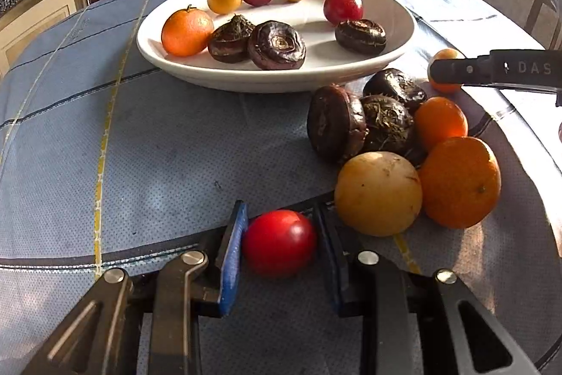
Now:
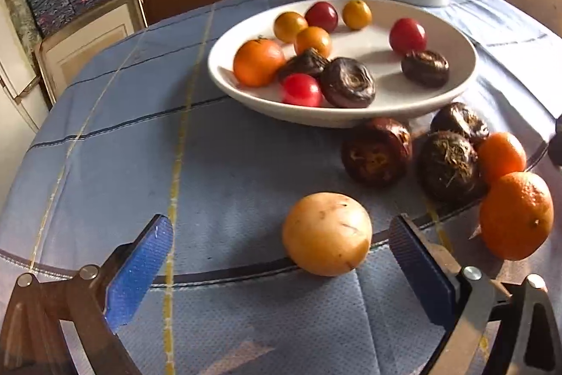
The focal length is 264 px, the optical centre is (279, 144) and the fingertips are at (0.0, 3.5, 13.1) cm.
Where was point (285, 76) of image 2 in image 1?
[212, 43]
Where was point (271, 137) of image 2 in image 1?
[198, 106]
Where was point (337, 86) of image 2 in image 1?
[263, 47]
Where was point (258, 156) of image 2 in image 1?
[184, 126]
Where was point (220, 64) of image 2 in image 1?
[150, 36]
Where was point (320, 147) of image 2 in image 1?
[247, 114]
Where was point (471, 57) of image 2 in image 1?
[409, 25]
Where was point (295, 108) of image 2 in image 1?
[217, 71]
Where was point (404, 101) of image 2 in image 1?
[334, 65]
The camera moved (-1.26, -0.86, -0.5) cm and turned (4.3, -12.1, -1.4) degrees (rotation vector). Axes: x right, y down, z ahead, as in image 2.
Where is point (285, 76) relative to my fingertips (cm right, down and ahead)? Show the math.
In image 1: (212, 43)
Lens distortion: too large to triangulate
Depth by eye ≈ 20.1 cm
Right of the camera = (x − centre x) × depth ÷ focal length = (285 − 279) × 20.1 ÷ 264 = 0.5 cm
Down from the camera = (y − centre y) × depth ÷ focal length = (76 − 144) × 20.1 ÷ 264 = -5.2 cm
Offset = (right, down, depth) − fingertips = (0.5, -5.2, 20.1) − (0.0, 3.5, 13.1) = (0.5, -8.7, 7.0) cm
Is that point where the fingertips would close? no
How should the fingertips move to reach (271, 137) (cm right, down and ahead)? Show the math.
In image 1: (198, 106)
Lens distortion: too large to triangulate
Depth by eye ≈ 19.6 cm
Right of the camera = (x − centre x) × depth ÷ focal length = (271 − 279) × 19.6 ÷ 264 = -0.6 cm
Down from the camera = (y − centre y) × depth ÷ focal length = (137 − 144) × 19.6 ÷ 264 = -0.5 cm
Offset = (right, down, depth) − fingertips = (-0.6, -0.5, 19.6) − (0.0, 3.5, 13.1) = (-0.6, -4.0, 6.5) cm
Is that point where the fingertips would close? no
